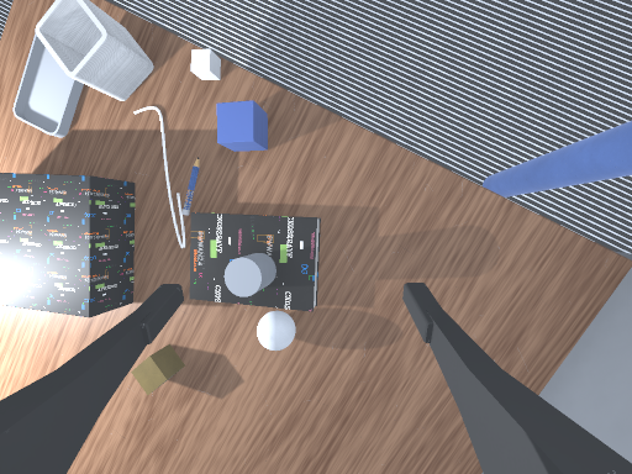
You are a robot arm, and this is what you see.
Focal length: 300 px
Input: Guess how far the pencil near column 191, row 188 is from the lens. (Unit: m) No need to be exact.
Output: 0.48 metres
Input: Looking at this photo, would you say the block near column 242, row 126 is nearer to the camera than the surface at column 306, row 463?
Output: Yes
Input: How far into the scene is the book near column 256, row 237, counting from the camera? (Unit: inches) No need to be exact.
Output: 17 inches
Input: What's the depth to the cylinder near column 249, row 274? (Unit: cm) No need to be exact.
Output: 38 centimetres
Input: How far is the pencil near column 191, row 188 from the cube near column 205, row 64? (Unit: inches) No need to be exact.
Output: 7 inches
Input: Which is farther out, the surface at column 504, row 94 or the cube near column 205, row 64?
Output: The surface at column 504, row 94
